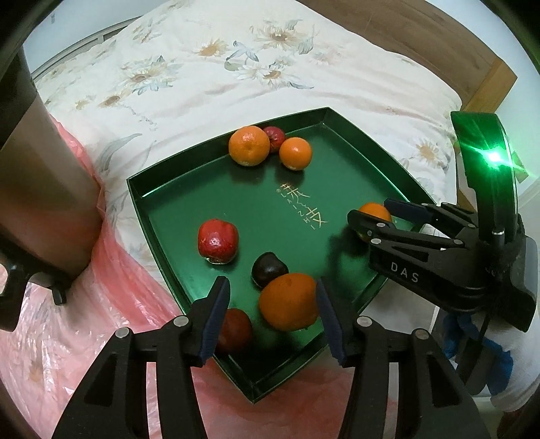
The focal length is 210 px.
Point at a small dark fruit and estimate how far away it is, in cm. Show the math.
Pixel: (269, 267)
Edge pixels: (252, 277), (280, 260)
Size in pixels = sqrt((280 - 252)^2 + (277 - 260)^2) = 33 px
True size ≈ 2.6 cm
Depth = focal length * true size / size in pixels = 210 * 2.6 / 33 = 16.5 cm
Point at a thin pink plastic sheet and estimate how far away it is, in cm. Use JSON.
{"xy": [124, 299], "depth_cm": 13.8}
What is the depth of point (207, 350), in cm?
6.9
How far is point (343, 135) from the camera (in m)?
0.29
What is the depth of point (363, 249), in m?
0.20
